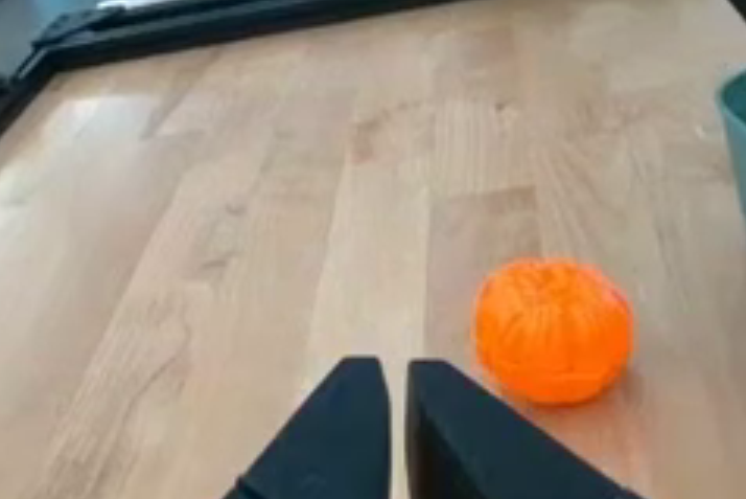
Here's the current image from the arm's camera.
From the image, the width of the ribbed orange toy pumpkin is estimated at 5.1 cm.
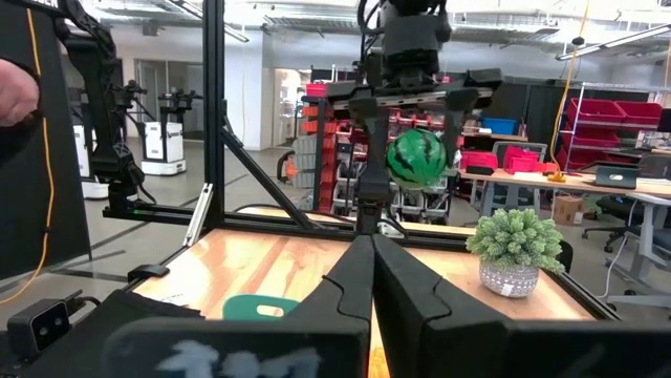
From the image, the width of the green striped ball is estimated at 5.7 cm.
